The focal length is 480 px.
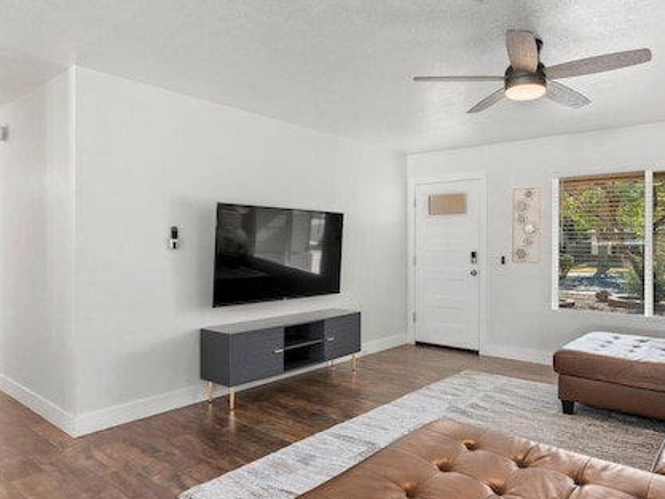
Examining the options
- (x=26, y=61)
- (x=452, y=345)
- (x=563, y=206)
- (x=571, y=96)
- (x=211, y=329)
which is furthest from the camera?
(x=452, y=345)

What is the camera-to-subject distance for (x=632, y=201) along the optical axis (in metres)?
4.42

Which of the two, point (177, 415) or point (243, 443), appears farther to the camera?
point (177, 415)

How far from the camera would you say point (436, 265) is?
5.94 metres

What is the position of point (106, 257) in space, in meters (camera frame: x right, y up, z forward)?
(-1.56, -0.05, 3.67)

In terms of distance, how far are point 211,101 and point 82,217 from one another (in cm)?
137

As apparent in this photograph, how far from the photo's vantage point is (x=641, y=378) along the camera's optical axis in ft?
9.89

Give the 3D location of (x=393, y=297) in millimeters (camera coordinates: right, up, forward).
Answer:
(780, -597, 6005)

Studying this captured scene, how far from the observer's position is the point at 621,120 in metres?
4.18

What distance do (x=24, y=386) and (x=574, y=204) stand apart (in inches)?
205

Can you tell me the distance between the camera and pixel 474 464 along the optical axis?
175 cm

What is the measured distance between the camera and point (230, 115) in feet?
14.3

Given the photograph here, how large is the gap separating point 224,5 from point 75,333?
93.4 inches

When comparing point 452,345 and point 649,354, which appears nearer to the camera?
point 649,354

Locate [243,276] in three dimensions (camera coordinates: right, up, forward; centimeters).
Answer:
(-72, -23, 424)

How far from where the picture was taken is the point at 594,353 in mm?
3314

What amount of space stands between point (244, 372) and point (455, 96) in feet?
8.89

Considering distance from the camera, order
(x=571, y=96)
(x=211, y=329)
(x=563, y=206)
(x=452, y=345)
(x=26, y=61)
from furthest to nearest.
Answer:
(x=452, y=345)
(x=563, y=206)
(x=211, y=329)
(x=26, y=61)
(x=571, y=96)

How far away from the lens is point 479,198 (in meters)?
5.53

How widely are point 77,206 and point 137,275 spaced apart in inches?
24.5

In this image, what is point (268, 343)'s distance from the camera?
13.3 ft

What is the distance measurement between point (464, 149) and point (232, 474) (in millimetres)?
4323

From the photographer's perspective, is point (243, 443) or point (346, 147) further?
point (346, 147)
